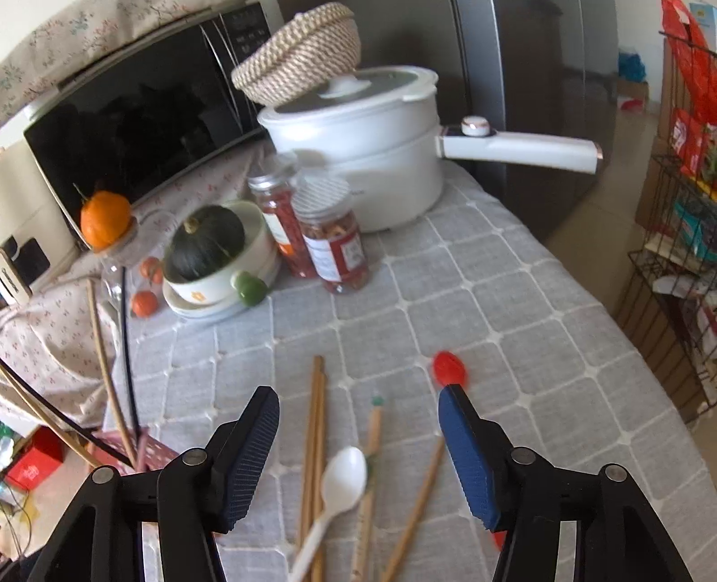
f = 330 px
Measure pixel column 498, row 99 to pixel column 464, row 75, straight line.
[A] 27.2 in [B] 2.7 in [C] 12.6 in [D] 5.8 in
B

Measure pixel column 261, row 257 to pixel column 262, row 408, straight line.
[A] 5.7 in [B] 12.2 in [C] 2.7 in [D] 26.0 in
B

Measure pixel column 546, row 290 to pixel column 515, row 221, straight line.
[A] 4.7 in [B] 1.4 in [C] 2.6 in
A

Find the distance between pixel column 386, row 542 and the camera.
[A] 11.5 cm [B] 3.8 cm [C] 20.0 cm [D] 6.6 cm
C

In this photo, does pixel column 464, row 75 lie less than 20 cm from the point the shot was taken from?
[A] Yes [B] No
B

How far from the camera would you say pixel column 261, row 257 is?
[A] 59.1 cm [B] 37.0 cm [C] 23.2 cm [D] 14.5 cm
B

